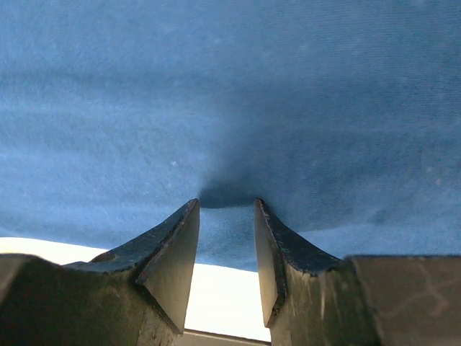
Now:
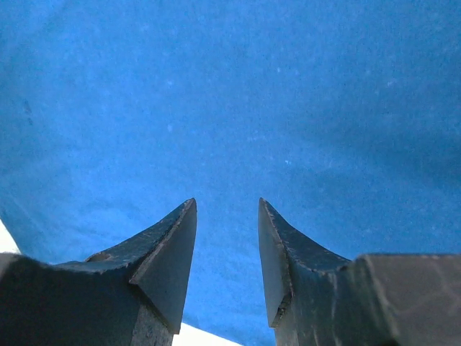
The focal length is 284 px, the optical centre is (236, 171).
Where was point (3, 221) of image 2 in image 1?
out of view
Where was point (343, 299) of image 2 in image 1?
on the gripper
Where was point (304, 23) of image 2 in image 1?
out of view
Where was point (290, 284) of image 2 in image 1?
on the gripper
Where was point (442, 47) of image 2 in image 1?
out of view
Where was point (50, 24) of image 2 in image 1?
out of view
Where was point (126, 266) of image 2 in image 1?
on the gripper
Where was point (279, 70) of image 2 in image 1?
out of view
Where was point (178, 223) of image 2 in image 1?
on the gripper
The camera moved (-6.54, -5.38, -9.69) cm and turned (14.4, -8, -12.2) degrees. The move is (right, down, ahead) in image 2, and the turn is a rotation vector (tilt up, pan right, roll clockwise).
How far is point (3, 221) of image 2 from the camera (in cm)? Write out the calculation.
Same point in image 1: out of view, so can't triangulate
Depth ≈ 43.3 cm
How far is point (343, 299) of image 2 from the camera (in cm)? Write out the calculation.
Same point in image 1: it moves with the camera, so can't triangulate
Depth ≈ 3.9 cm
